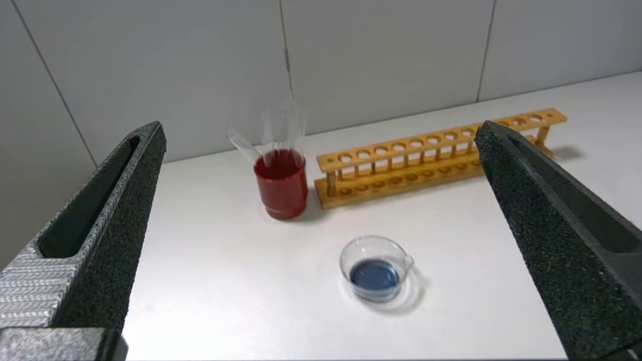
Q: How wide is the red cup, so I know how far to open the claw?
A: 7.3 cm
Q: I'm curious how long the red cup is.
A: 11.0 cm
